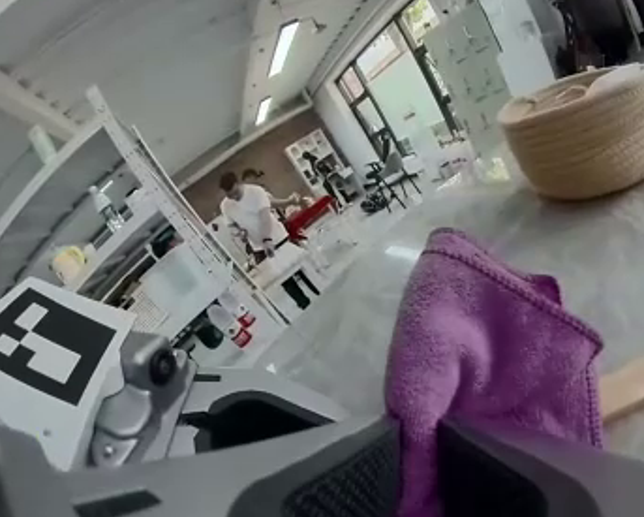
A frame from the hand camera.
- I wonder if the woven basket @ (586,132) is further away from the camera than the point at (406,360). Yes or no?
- Yes
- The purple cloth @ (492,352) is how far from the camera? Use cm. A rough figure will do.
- Roughly 9 centimetres
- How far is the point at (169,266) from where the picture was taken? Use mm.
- Roughly 1500 millimetres
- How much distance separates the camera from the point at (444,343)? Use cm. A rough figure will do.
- Roughly 9 centimetres
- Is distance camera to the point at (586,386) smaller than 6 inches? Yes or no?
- Yes
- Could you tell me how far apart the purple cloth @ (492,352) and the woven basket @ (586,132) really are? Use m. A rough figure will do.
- Roughly 0.21 metres
